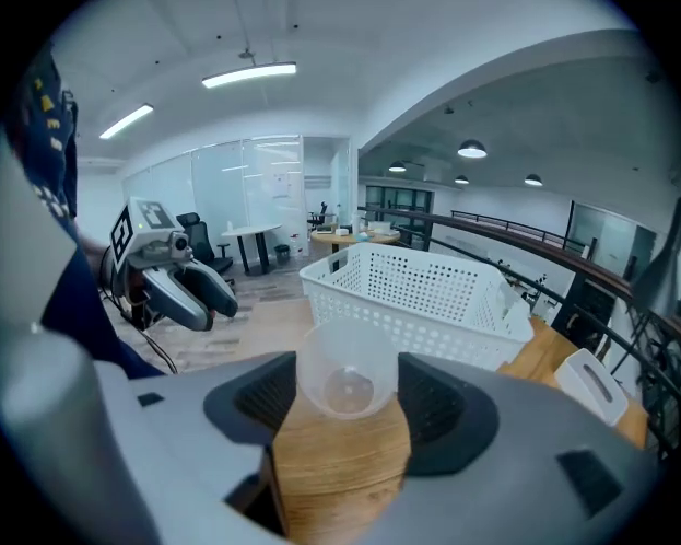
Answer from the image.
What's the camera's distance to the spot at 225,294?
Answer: 7.3 in
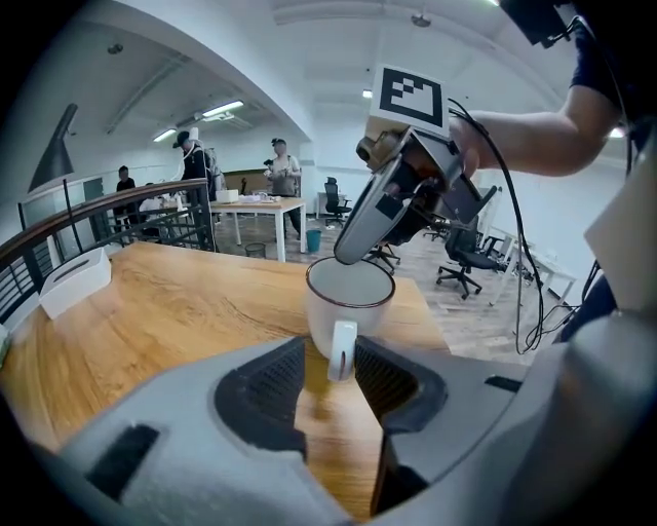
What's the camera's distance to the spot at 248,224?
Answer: 129.9 in
